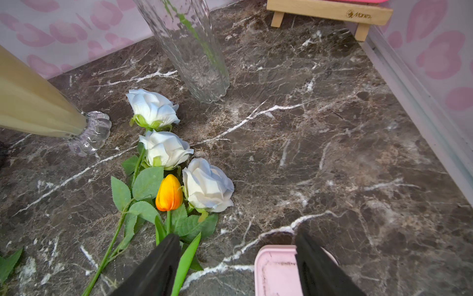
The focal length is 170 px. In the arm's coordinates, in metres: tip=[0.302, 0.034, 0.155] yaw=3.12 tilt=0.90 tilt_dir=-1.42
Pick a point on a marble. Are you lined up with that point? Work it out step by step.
Marble: pixel (326, 156)
Spot straight below the gripper: (258, 233)
Gap right in the image ≈ 0.102 m
Gap up in the image ≈ 0.095 m
Image right, in the arm's axes = (cos(yaw), sin(yaw)) = (cos(3.12), sin(3.12)) = (-1.000, 0.022)
Image up, in the arm's axes = (-sin(yaw), cos(yaw)) = (-0.022, -1.000)
Move = gap right · image right + gap up · image up = 0.102 · (-1.000, 0.022) + 0.095 · (-0.022, -1.000) = (-0.104, -0.093) m
Target = tip + move = (0.302, 0.034) + (-0.104, -0.093) = (0.198, -0.059) m
Distance to move = √((-0.104)² + (-0.093)²) = 0.140 m
Lined up (within 0.02 m)? 0.140 ≥ 0.02, so no
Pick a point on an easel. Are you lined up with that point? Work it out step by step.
Easel: pixel (367, 14)
Spot straight below the gripper: (258, 233)
Gap right in the image ≈ 0.191 m
Gap up in the image ≈ 0.294 m
Image right, in the arm's axes = (cos(yaw), sin(yaw)) = (cos(3.12), sin(3.12)) = (-1.000, 0.022)
Image up, in the arm's axes = (-sin(yaw), cos(yaw)) = (-0.022, -1.000)
Move = gap right · image right + gap up · image up = 0.191 · (-1.000, 0.022) + 0.294 · (-0.022, -1.000) = (-0.197, -0.290) m
Target = tip + move = (0.302, 0.034) + (-0.197, -0.290) = (0.105, -0.256) m
Distance to move = √((-0.197)² + (-0.290)²) = 0.351 m
Lined up (within 0.02 m)? 0.351 ≥ 0.02, so no
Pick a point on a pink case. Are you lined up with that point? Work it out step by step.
Pink case: pixel (276, 272)
Spot straight below the gripper: (258, 233)
Gap right in the image ≈ 0.021 m
Gap up in the image ≈ -0.035 m
Image right, in the arm's axes = (cos(yaw), sin(yaw)) = (cos(3.12), sin(3.12)) = (-1.000, 0.022)
Image up, in the arm's axes = (-sin(yaw), cos(yaw)) = (-0.022, -1.000)
Move = gap right · image right + gap up · image up = 0.021 · (-1.000, 0.022) + (-0.035) · (-0.022, -1.000) = (-0.020, 0.035) m
Target = tip + move = (0.302, 0.034) + (-0.020, 0.035) = (0.282, 0.069) m
Distance to move = √((-0.020)² + 0.035²) = 0.040 m
Lined up (within 0.02 m)? 0.040 ≥ 0.02, so no
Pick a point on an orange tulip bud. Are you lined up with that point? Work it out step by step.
Orange tulip bud: pixel (170, 192)
Spot straight below the gripper: (258, 233)
Gap right in the image ≈ -0.111 m
Gap up in the image ≈ 0.047 m
Image right, in the arm's axes = (cos(yaw), sin(yaw)) = (cos(3.12), sin(3.12)) = (-1.000, 0.022)
Image up, in the arm's axes = (-sin(yaw), cos(yaw)) = (-0.022, -1.000)
Move = gap right · image right + gap up · image up = -0.111 · (-1.000, 0.022) + 0.047 · (-0.022, -1.000) = (0.110, -0.049) m
Target = tip + move = (0.302, 0.034) + (0.110, -0.049) = (0.412, -0.015) m
Distance to move = √(0.110² + (-0.049)²) = 0.120 m
Lined up (within 0.02 m)? 0.120 ≥ 0.02, so no
